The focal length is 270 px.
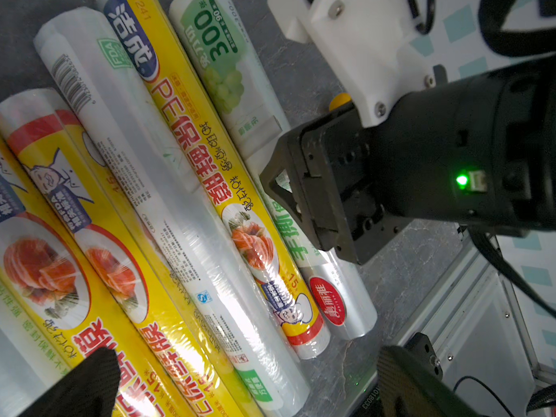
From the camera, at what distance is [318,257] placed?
23.5cm

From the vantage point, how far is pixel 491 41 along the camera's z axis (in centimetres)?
11.0

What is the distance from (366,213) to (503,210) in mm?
50

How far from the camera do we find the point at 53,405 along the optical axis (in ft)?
0.208

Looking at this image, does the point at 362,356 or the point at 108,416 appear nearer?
the point at 108,416

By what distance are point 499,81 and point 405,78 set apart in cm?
4.3

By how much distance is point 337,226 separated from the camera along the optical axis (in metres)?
0.140

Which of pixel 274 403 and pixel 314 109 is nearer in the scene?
pixel 274 403

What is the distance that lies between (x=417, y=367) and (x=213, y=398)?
160mm

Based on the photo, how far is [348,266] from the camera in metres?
0.248

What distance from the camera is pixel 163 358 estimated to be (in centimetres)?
17.7

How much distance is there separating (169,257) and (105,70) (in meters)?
0.117

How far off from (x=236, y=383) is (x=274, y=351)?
0.038m

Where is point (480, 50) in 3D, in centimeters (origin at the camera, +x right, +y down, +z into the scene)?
(24.6, -18.3, 37.3)

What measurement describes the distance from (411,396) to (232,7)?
0.231 m

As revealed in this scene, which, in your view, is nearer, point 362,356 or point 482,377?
point 362,356

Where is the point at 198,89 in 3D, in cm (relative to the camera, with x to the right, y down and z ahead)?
(-5.8, -8.0, 19.0)

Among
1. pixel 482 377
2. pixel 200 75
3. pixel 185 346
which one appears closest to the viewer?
pixel 185 346

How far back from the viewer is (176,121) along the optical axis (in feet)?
0.610

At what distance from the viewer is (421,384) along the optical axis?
0.075 m

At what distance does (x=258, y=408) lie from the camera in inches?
8.62

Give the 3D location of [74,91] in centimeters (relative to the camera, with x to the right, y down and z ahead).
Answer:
(-12.2, -6.6, 14.8)

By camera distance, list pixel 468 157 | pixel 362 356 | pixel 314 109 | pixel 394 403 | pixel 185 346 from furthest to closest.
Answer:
pixel 362 356, pixel 314 109, pixel 185 346, pixel 468 157, pixel 394 403
